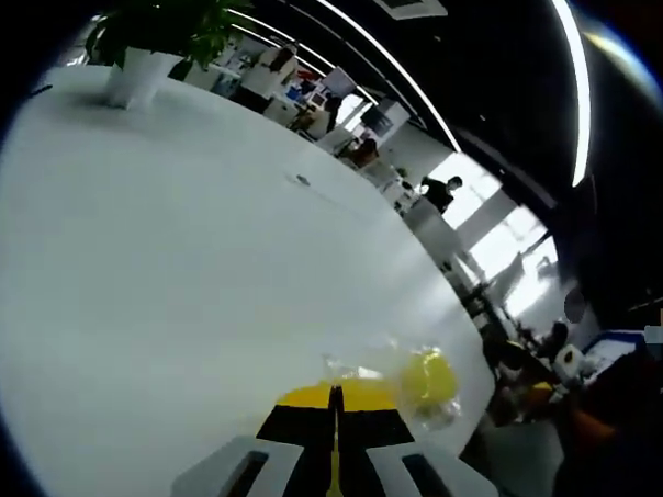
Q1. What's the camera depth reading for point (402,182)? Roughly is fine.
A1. 4.14 m

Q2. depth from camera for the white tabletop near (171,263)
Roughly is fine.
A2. 0.16 m

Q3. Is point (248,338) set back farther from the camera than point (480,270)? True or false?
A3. false

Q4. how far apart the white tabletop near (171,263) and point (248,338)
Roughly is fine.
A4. 0.09 m

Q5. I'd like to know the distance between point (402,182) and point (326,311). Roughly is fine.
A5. 4.32 m

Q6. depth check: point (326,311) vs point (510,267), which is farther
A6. point (510,267)

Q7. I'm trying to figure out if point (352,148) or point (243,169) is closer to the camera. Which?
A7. point (243,169)

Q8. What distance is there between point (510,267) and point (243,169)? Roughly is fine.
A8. 1.02 m

